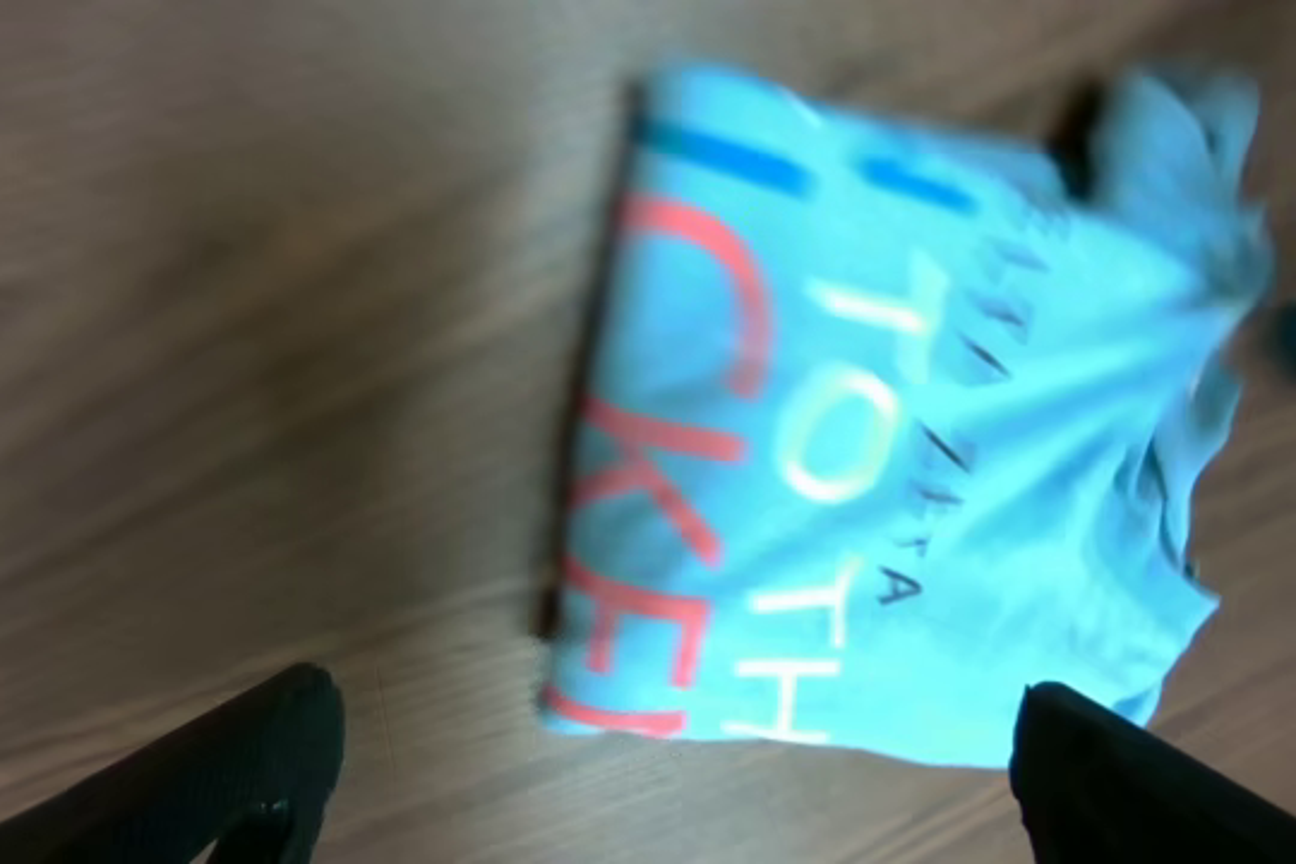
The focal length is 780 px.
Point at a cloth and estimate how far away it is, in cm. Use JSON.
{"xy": [908, 409], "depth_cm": 23.3}
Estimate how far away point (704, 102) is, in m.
0.206
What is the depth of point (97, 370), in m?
0.202
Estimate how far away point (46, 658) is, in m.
0.222
